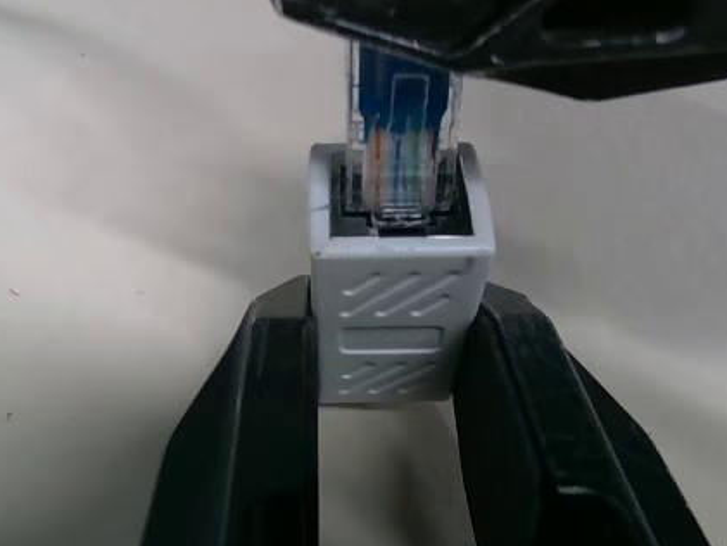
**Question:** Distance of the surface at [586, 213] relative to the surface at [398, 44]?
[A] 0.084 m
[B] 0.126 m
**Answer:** A

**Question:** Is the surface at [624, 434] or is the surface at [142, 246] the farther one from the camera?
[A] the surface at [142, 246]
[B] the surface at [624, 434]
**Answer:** A

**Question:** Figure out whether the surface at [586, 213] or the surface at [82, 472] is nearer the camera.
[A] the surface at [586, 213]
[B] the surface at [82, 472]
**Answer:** B

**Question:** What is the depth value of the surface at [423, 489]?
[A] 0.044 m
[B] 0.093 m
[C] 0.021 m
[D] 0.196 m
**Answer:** B

